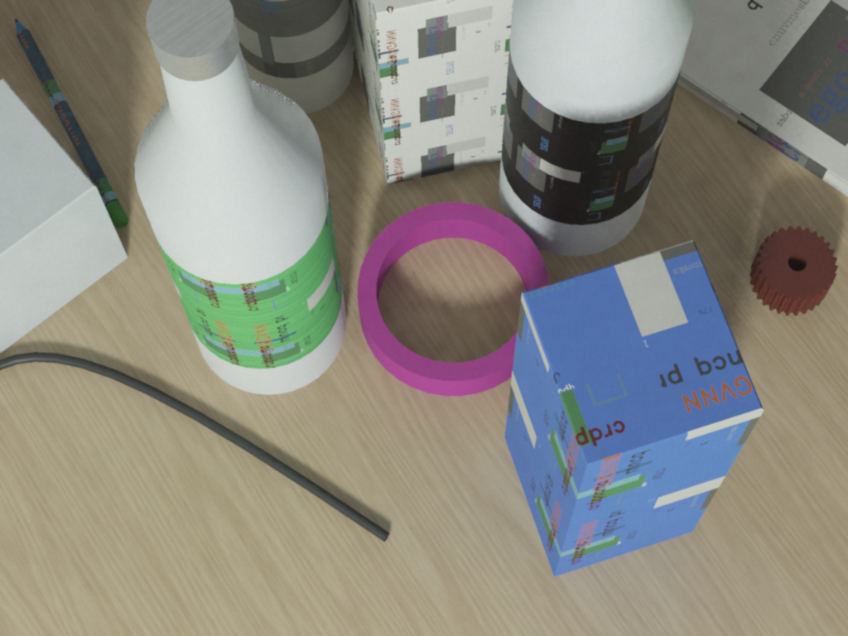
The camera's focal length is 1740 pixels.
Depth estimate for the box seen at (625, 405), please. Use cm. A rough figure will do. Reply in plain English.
The camera is separated from the box seen at (625, 405) by 65 cm.

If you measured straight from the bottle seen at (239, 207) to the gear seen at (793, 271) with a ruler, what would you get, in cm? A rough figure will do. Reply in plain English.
Going straight from the bottle seen at (239, 207) to the gear seen at (793, 271) covers 32 cm.

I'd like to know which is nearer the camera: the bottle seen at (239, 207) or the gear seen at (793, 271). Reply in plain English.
Out of the bottle seen at (239, 207) and the gear seen at (793, 271), closest to the camera is the bottle.

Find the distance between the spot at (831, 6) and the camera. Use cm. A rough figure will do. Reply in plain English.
The spot at (831, 6) sits 92 cm from the camera.

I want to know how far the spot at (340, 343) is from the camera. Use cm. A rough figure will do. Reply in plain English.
The spot at (340, 343) has a depth from the camera of 87 cm.

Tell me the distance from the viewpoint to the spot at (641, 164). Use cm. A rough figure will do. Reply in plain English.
The distance between the lens and the spot at (641, 164) is 81 cm.

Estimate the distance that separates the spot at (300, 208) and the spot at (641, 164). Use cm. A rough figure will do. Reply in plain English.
Measured point to point, the spot at (300, 208) and the spot at (641, 164) are 19 cm apart.

